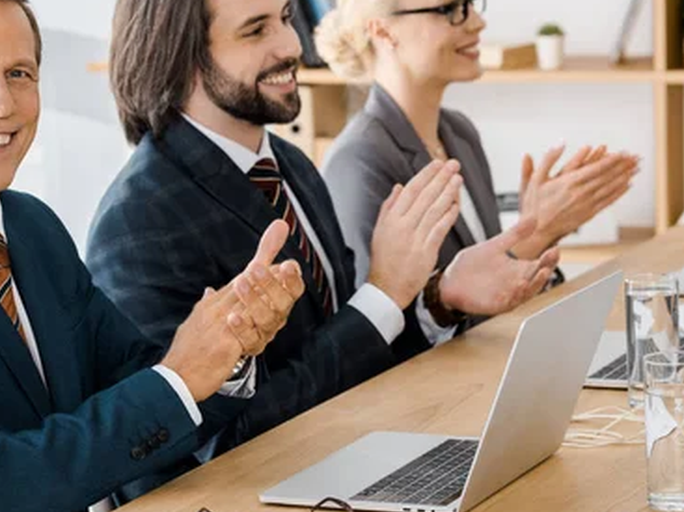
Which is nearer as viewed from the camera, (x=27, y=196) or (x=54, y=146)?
(x=27, y=196)

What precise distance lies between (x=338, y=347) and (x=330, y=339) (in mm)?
16

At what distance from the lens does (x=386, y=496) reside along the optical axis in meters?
1.83

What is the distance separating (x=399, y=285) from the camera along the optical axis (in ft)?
8.52

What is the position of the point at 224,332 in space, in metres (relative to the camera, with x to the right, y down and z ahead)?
(-0.14, 0.09, 1.98)

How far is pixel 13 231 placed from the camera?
2128mm

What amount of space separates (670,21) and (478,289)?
5.79 feet

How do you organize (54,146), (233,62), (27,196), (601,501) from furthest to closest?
(54,146), (233,62), (27,196), (601,501)

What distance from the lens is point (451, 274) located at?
2.82 m

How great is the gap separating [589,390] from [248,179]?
64 cm

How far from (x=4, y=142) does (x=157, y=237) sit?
1.63ft

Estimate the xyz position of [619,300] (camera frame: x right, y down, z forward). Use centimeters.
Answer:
(49, 8, 300)

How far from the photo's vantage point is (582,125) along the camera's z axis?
185 inches

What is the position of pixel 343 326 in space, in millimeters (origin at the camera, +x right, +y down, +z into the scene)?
(3, 108, 2560)

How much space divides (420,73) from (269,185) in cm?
76

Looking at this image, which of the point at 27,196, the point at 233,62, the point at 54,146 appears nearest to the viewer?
the point at 27,196

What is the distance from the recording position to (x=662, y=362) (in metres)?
1.79

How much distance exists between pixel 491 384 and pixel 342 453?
42 cm

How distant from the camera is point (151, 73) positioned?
8.67 feet

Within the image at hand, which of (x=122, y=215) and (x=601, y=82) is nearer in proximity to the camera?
(x=122, y=215)

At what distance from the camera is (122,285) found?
8.05ft

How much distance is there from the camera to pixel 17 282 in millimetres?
2089

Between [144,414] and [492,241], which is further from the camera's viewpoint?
[492,241]
